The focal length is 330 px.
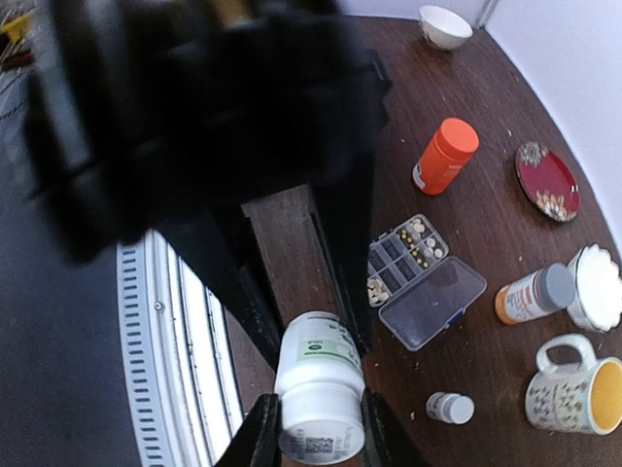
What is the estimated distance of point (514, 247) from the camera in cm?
42.8

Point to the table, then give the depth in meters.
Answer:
(485, 96), 0.557 meters

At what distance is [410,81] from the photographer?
1.772 feet

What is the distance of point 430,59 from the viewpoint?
58.0cm

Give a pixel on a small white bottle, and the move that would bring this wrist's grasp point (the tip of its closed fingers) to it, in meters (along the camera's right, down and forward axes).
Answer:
[449, 408], offset (0.134, 0.125, 0.191)

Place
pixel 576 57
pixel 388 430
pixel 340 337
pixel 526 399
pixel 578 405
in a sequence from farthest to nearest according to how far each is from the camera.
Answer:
pixel 576 57 > pixel 526 399 > pixel 578 405 > pixel 340 337 > pixel 388 430

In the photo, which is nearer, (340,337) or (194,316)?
(340,337)

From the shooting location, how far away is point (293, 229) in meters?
0.402

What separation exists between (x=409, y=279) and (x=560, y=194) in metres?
0.361

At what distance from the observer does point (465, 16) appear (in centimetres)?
70.1

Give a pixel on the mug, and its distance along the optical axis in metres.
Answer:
[572,394], 0.256 metres

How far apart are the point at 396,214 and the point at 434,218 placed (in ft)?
0.188

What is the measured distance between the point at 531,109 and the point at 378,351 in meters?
0.599

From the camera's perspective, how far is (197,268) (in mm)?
96

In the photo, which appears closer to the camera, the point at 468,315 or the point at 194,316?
the point at 194,316

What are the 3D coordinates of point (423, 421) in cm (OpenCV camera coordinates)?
(12.4, 22.0, 32.4)

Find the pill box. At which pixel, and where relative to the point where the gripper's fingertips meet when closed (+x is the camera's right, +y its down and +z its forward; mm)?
(435, 309), offset (134, 35, 258)

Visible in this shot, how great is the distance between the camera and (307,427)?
7.5 centimetres

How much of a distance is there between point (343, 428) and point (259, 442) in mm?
23

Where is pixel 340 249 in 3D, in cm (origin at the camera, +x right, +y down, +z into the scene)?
(0.8, 0.6, 10.1)

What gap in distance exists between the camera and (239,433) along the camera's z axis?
6.9 centimetres
